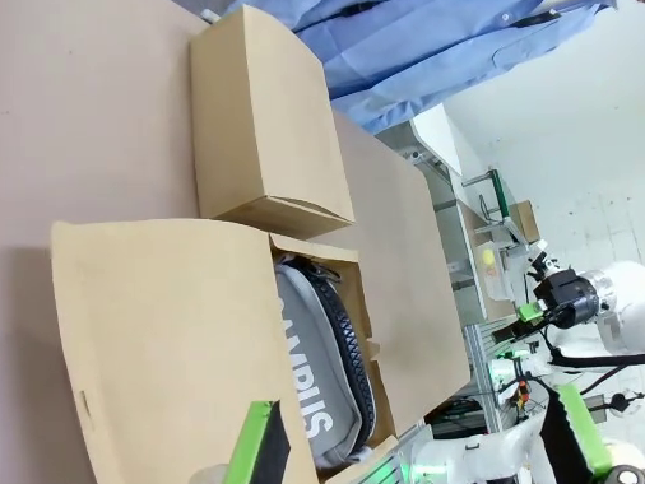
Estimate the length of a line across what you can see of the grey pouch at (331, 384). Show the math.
Actual span ≈ 20.9 cm
Opposite edges: (300, 258), (351, 461)
Apparent span = √((351 − 300)² + (461 − 258)²) = 209 px
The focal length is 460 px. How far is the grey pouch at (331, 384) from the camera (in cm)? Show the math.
Distance from the camera = focal length × actual span ÷ apparent span = 460 × 20.9 ÷ 209 = 46.0 cm
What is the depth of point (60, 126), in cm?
29.1
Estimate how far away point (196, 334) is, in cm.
30.1
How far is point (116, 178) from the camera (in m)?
0.344
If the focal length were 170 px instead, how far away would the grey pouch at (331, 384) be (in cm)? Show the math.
Distance from the camera = focal length × actual span ÷ apparent span = 170 × 20.9 ÷ 209 = 17.0 cm
